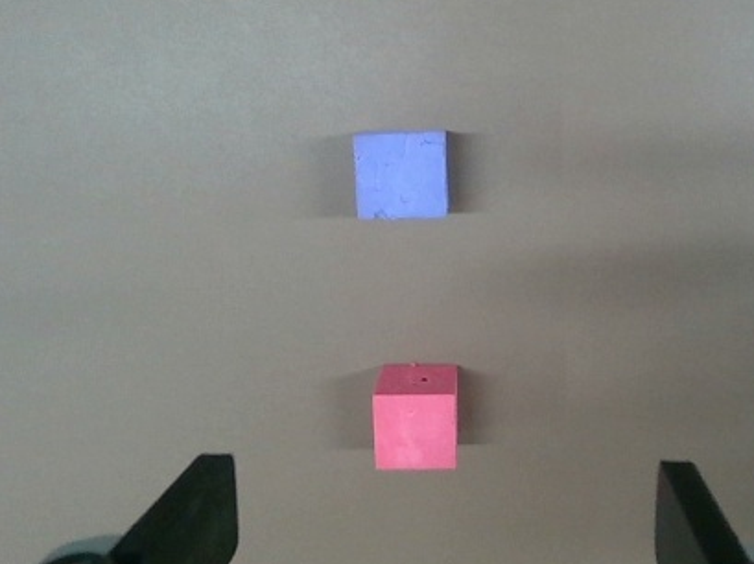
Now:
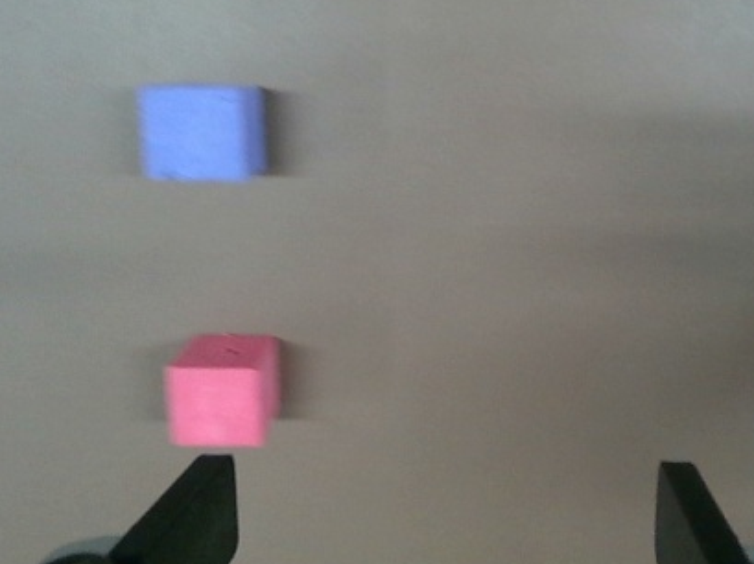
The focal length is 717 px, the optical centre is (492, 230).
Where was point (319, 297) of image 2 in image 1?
[498, 326]
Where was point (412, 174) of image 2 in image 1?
[585, 206]
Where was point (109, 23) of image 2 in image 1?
[311, 78]
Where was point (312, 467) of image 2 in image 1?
[488, 490]
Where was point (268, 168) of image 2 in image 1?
[453, 206]
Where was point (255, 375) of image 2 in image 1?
[450, 400]
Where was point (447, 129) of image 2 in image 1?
[617, 163]
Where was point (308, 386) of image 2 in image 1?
[486, 411]
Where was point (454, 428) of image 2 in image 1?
[624, 450]
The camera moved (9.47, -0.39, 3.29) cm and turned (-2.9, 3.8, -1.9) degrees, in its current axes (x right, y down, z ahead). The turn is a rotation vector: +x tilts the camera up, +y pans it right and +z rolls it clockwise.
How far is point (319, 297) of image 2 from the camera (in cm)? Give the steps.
Same point in image 1: (498, 326)
Lens distortion: small
Corrected for the turn = (498, 326) rotated by (2.9, -3.8, 1.9) degrees = (448, 289)
Shift in x = 448 - 319 = 129 px
Pixels from centre = 448 - 492 = -44 px
Depth = (focal length * move right - pixels from centre * move ahead) / shift = (717 * 9.47 - (-44) * 3.29) / 129 = (6789.99 - (-144.76)) / 129 = 6934.75 / 129 = 53.8 cm
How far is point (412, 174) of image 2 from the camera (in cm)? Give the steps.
Same point in image 1: (585, 206)
Lens distortion: small
Corrected for the turn = (585, 206) rotated by (2.9, -3.8, 1.9) degrees = (539, 172)
Shift in x = 539 - 412 = 127 px
Pixels from centre = 539 - 492 = 47 px
Depth = (focal length * move right - pixels from centre * move ahead) / shift = (717 * 9.47 - 47 * 3.29) / 127 = (6789.99 - 154.63) / 127 = 6635.36 / 127 = 52.2 cm
